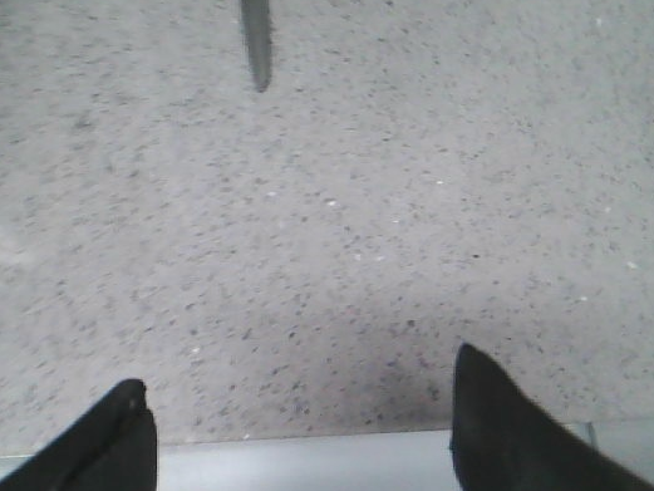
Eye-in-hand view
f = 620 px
| the worktop @ column 338, row 241 z distance from camera (cm) | 28.4 |
| which nearer the point at column 634, row 108 vs the point at column 173, row 237 | point at column 173, row 237 |
| distant one of the point at column 437, row 389, the dark scissors blade @ column 256, row 28 | dark scissors blade @ column 256, row 28 |
| the point at column 549, row 38 vs the point at column 509, row 298 depth delta (cm) | 5.3 |
| camera depth of the point at column 195, row 101 (cm) | 29.9 |
| the point at column 618, row 216 depth estimate (cm) | 30.6 |
